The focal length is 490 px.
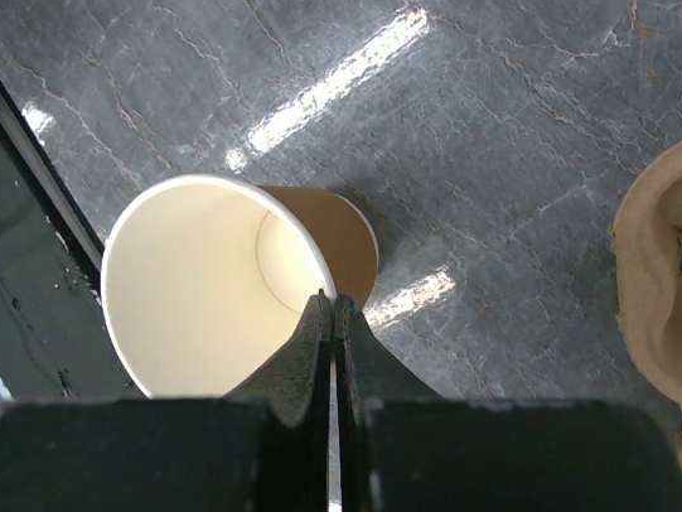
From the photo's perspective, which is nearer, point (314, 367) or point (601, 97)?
point (314, 367)

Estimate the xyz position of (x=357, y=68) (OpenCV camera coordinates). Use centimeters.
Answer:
(0.8, -8.8, 22.9)

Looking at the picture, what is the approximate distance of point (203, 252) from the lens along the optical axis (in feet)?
0.644

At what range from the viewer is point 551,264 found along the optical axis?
0.735 ft

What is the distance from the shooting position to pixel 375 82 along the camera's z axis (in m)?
0.228

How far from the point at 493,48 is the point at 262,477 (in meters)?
0.214

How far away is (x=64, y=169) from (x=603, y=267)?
299 mm

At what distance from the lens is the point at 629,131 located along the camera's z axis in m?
0.202

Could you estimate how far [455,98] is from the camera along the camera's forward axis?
8.62 inches

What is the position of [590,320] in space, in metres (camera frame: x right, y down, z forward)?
(0.114, 0.030, 0.225)

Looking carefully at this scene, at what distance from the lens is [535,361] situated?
237 millimetres

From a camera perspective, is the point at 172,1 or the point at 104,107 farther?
the point at 104,107

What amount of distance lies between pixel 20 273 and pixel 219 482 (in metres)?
0.355

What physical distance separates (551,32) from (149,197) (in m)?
0.173

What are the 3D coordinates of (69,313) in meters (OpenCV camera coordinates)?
(-0.176, 0.037, 0.319)

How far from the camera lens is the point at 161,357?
0.588 ft

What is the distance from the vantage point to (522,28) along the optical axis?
0.204 metres

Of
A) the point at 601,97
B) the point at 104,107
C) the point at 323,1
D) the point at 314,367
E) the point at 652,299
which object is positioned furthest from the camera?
the point at 104,107

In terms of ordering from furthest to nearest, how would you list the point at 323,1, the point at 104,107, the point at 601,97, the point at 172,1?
the point at 104,107 → the point at 172,1 → the point at 323,1 → the point at 601,97

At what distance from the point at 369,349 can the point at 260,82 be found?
18.3cm

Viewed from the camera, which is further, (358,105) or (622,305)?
(358,105)

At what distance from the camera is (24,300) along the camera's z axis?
32.8cm

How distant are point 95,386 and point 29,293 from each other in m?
0.076
